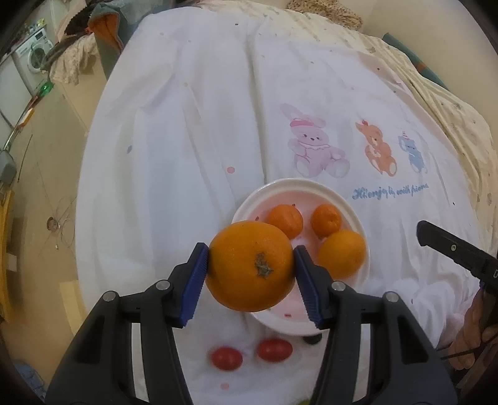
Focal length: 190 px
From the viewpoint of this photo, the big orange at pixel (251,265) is 0.101 m away.
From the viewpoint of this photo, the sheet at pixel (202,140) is 0.257 m away.
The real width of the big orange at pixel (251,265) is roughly 0.051 m.
